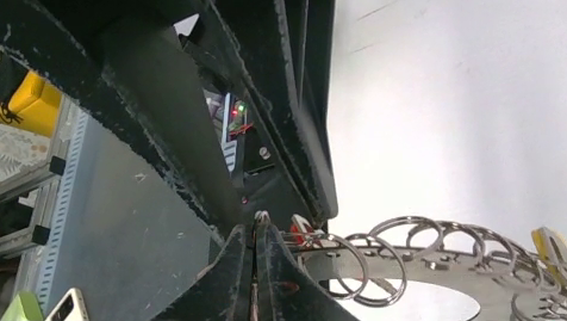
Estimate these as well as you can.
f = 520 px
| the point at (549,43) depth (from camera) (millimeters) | 413 |
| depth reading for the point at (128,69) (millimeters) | 128 |
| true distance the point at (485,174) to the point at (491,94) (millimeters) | 70 |
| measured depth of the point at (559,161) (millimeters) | 373 |
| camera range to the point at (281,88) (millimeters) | 130 |
